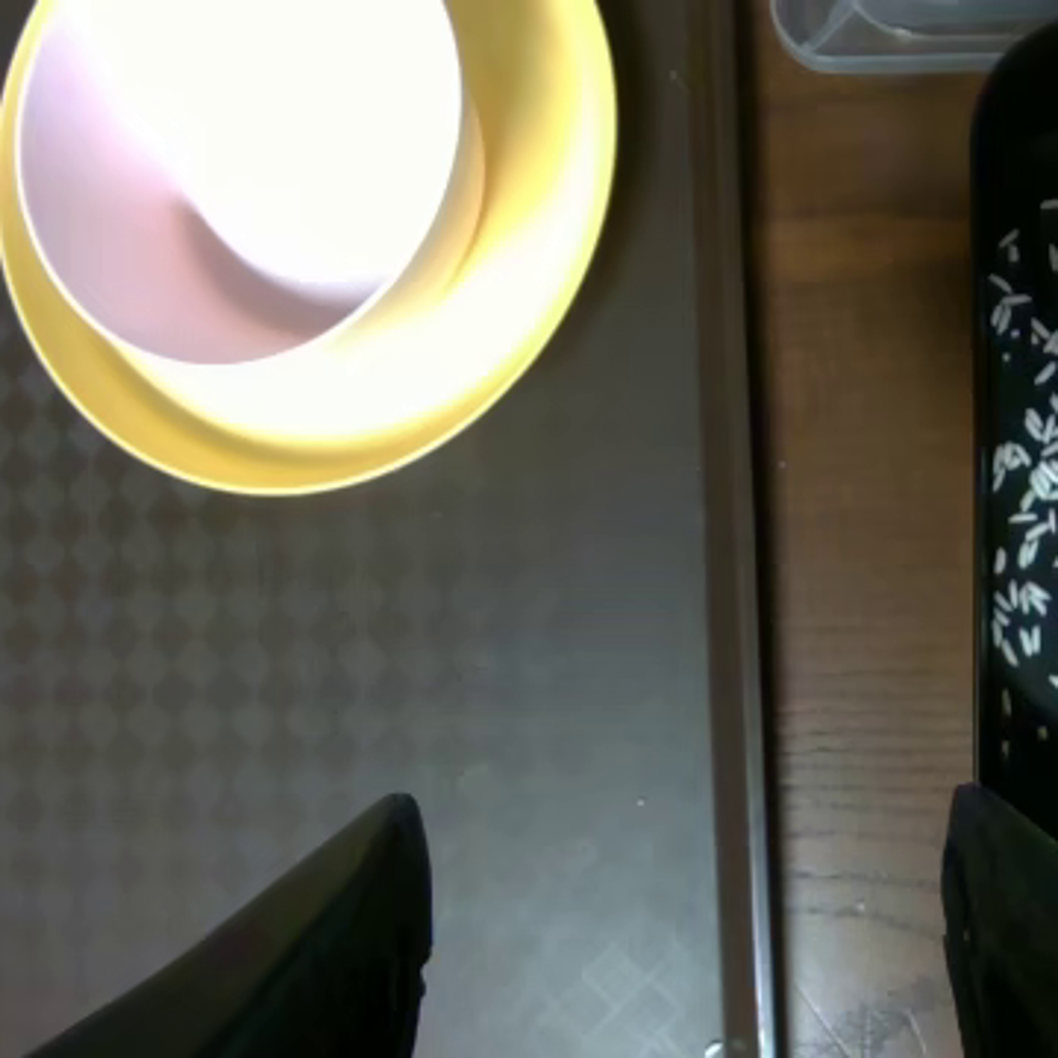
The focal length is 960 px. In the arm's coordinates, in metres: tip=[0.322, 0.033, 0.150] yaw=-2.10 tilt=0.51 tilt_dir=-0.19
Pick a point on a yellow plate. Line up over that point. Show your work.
Yellow plate: at (307, 421)
Where the gripper would land: (780, 685)
Offset right in the picture ~ -0.135 m
Offset up in the picture ~ 0.072 m
Picture right, in the arm's axes = (cos(yaw), sin(yaw)) = (cos(-2.10), sin(-2.10)) = (-0.505, -0.863)
Picture up, in the arm's axes = (-sin(yaw), cos(yaw)) = (0.863, -0.505)
Move = offset right * picture right + offset up * picture up = -0.135 * (-0.505, -0.863) + 0.072 * (0.863, -0.505) = (0.130, 0.080) m
Goal = tip + move = (0.322, 0.033) + (0.130, 0.080) = (0.452, 0.113) m
Length of the move = sqrt(0.130**2 + 0.080**2) = 0.153 m
Already lined up (within 0.02 m)? 0.153 >= 0.02, so no
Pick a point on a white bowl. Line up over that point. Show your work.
White bowl: at (254, 166)
Where the gripper would land: (780, 685)
Offset right in the picture ~ -0.152 m
Offset up in the picture ~ 0.146 m
Picture right, in the arm's axes = (cos(yaw), sin(yaw)) = (cos(-2.10), sin(-2.10)) = (-0.505, -0.863)
Picture up, in the arm's axes = (-sin(yaw), cos(yaw)) = (0.863, -0.505)
Move = offset right * picture right + offset up * picture up = -0.152 * (-0.505, -0.863) + 0.146 * (0.863, -0.505) = (0.203, 0.057) m
Goal = tip + move = (0.322, 0.033) + (0.203, 0.057) = (0.525, 0.090) m
Length of the move = sqrt(0.203**2 + 0.057**2) = 0.211 m
Already lined up (within 0.02 m)? 0.211 >= 0.02, so no
